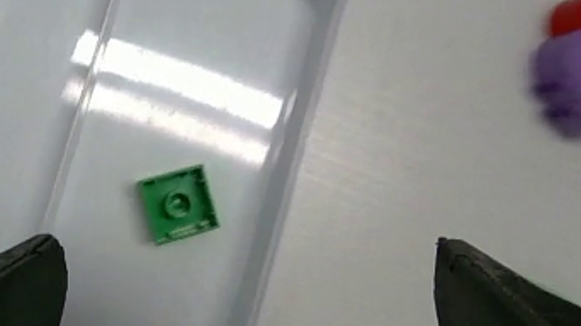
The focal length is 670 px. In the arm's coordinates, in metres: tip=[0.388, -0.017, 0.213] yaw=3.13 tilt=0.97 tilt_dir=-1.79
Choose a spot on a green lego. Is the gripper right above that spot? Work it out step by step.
Green lego: pixel (179, 209)
Spot straight below the gripper: (158, 234)
Error right in the picture ≈ 0.010 m
Error up in the picture ≈ 0.012 m
Picture right, in the arm's axes = (cos(yaw), sin(yaw)) = (cos(3.13), sin(3.13)) = (-1.000, 0.012)
Picture up, in the arm's axes = (-sin(yaw), cos(yaw)) = (-0.012, -1.000)
Move = error right · picture right + error up · picture up = 0.010 · (-1.000, 0.012) + 0.012 · (-0.012, -1.000) = (-0.010, -0.012) m
Target = tip + move = (0.388, -0.017) + (-0.010, -0.012) = (0.378, -0.029) m
Distance to move = √((-0.010)² + (-0.012)²) = 0.016 m
Lined up (within 0.02 m)? 0.016 < 0.02, so yes
